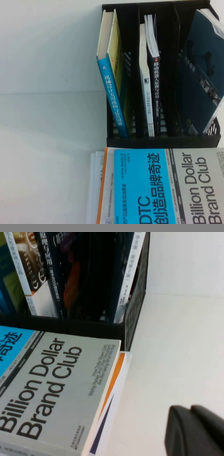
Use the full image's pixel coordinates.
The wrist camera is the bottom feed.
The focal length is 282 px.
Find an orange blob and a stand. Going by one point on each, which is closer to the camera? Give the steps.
Orange blob: pixel (74, 276), depth ≈ 52.2 cm
Stand: pixel (44, 323), depth ≈ 40.1 cm
Comparison: 40.1 < 52.2
Closer: stand
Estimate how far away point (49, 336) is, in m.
0.40
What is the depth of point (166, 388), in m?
0.41
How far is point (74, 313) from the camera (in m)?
0.43
